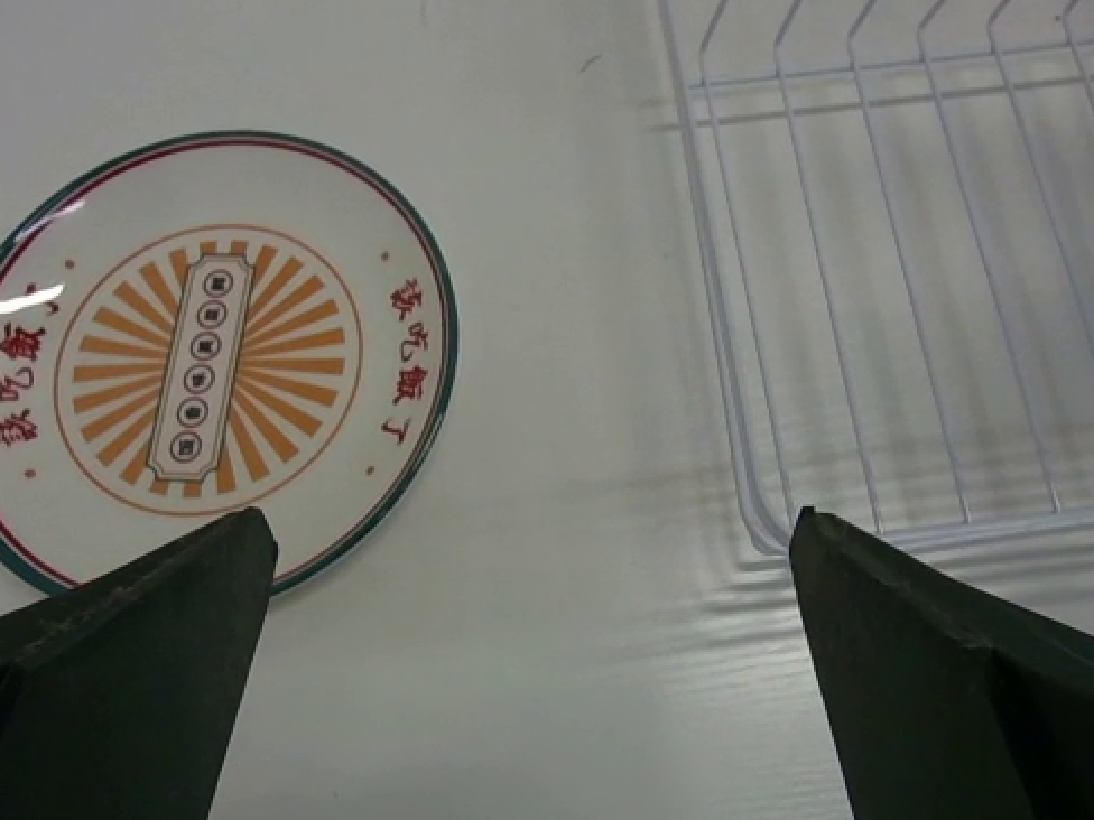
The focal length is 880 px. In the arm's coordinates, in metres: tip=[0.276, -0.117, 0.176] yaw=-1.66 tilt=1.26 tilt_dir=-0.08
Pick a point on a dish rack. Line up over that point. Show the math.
Dish rack: at (974, 124)
Where the gripper would land: (559, 658)
Error right in the picture ≈ 0.181 m
Error up in the picture ≈ 0.220 m
Picture right, in the arm's axes = (cos(yaw), sin(yaw)) = (cos(-1.66), sin(-1.66)) = (-0.089, -0.996)
Picture up, in the arm's axes = (-sin(yaw), cos(yaw)) = (0.996, -0.089)
Move = error right · picture right + error up · picture up = 0.181 · (-0.089, -0.996) + 0.220 · (0.996, -0.089) = (0.203, -0.200) m
Target = tip + move = (0.276, -0.117) + (0.203, -0.200) = (0.479, -0.317) m
Distance to move = √(0.203² + (-0.200)²) = 0.285 m
Lined up to begin with (within 0.02 m)? 0.285 ≥ 0.02, so no
